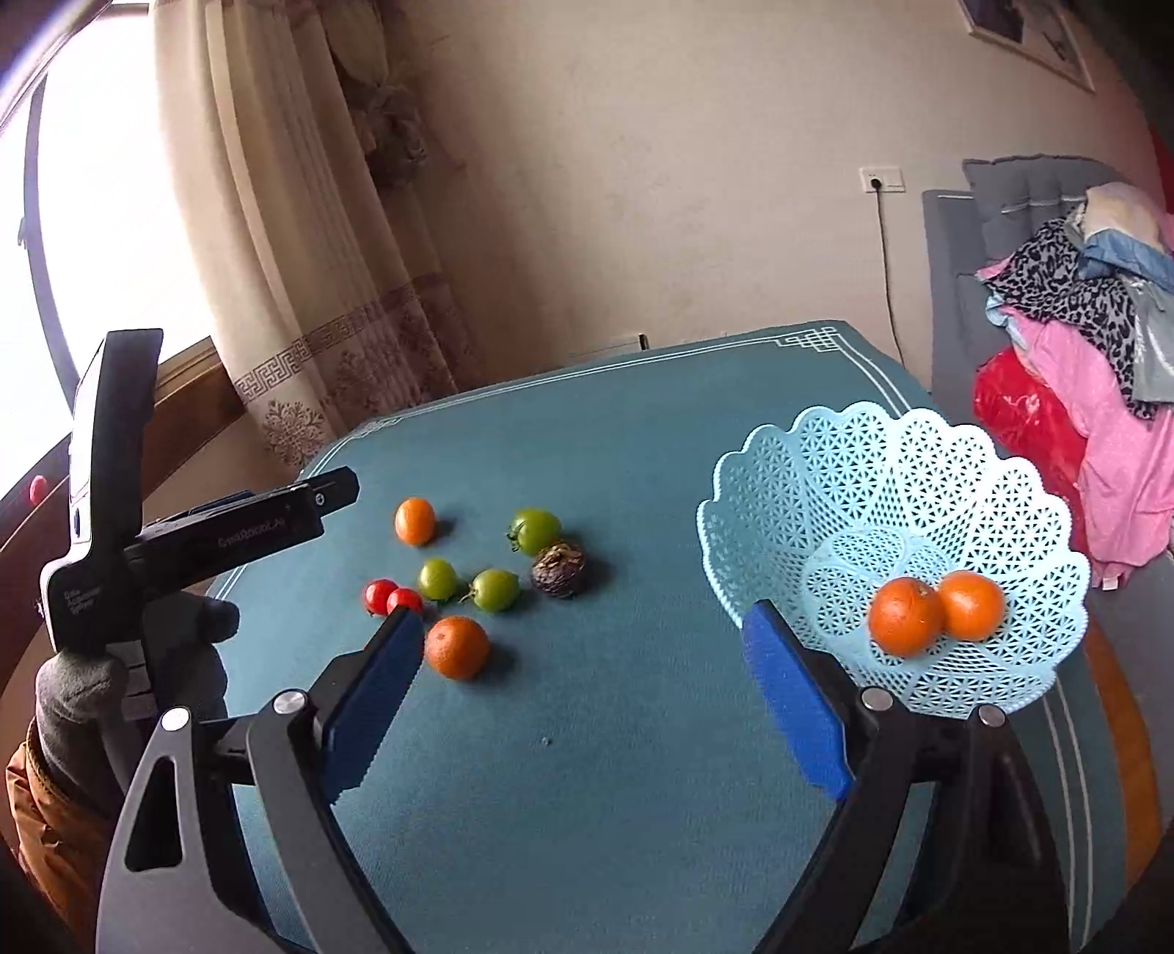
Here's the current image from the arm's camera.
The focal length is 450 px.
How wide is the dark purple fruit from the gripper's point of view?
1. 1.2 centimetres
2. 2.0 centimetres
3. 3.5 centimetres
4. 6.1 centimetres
3

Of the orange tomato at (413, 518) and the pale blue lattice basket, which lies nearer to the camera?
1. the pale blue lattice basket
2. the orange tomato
1

